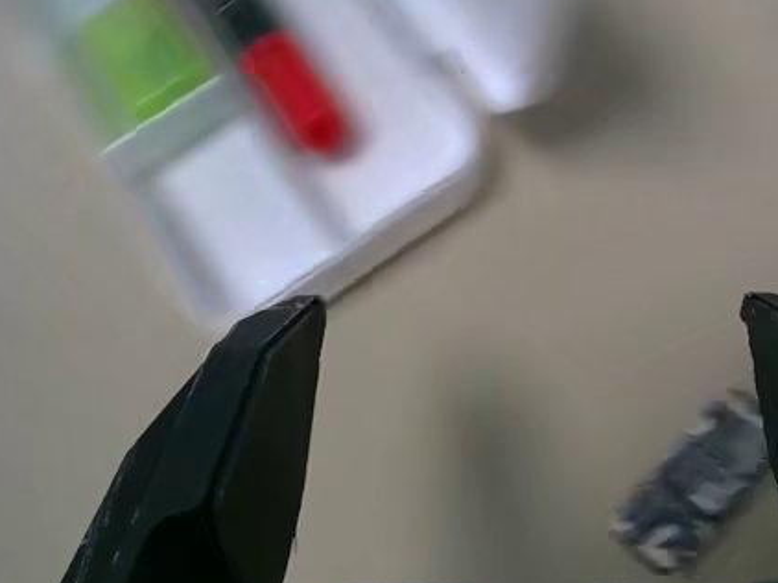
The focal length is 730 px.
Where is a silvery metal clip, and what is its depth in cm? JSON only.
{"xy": [697, 484], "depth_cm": 15.7}
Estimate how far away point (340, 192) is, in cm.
18.6
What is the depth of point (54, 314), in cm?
18.8
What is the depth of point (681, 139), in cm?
18.8
